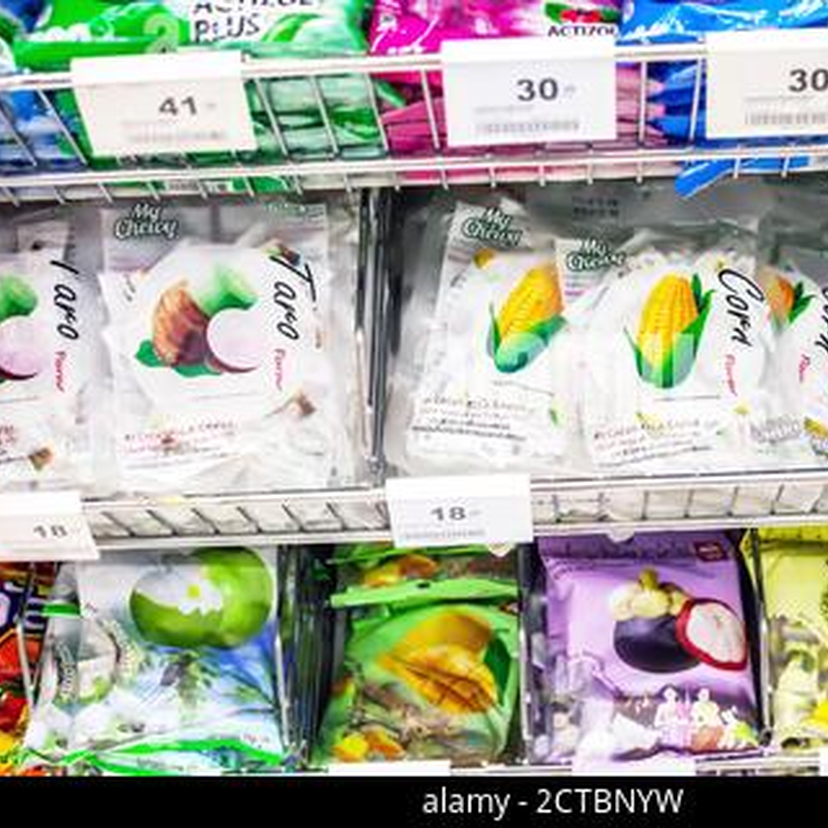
1. I'm curious how wide the purple packaging is.
a) 8.1 inches
b) 4.7 inches
b
2. So how long's the price tag holder @ (164, 104)?
a) 3.1 inches
b) 21.5 inches
c) 11.3 inches
d) 5.9 inches
a
3. I'm trying to figure out if the purple packaging or the price tag holder @ (164, 104) is closer to the camera. Which?
a) the purple packaging
b) the price tag holder
b
